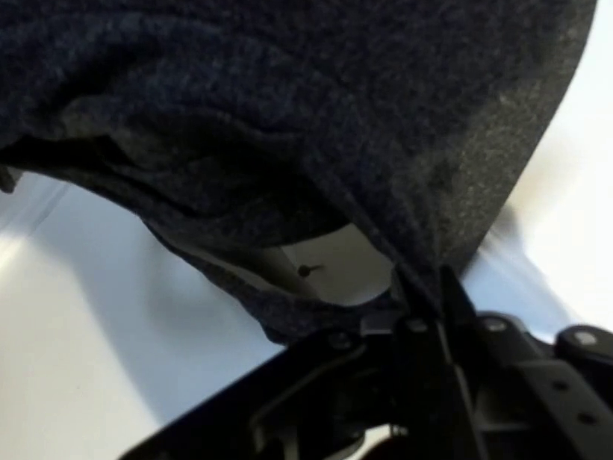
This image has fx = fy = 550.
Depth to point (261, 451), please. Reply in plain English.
The distance from the camera to point (261, 451) is 0.09 meters.
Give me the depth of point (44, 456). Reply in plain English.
The camera depth at point (44, 456) is 0.32 meters.
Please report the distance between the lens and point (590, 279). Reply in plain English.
Relative to the camera, point (590, 279) sits at a depth of 0.21 meters.
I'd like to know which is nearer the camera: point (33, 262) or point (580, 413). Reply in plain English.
Comparing point (33, 262) and point (580, 413), the smaller distance from the camera belongs to point (580, 413).
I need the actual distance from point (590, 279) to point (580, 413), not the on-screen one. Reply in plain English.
The 3D distance between point (590, 279) and point (580, 413) comes to 0.14 meters.
